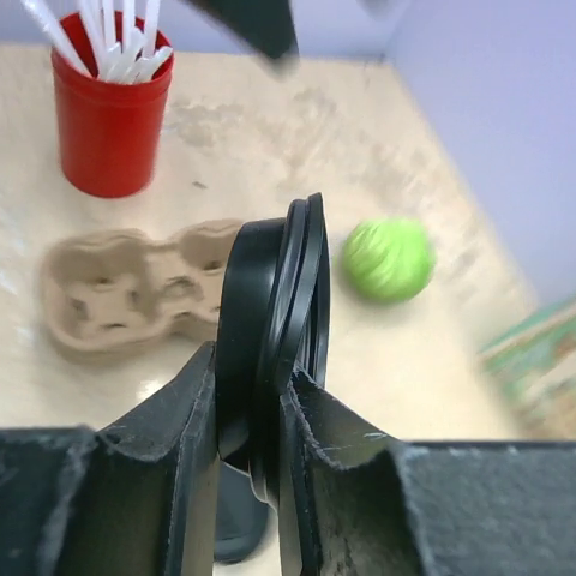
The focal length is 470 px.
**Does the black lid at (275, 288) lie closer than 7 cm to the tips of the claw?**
yes

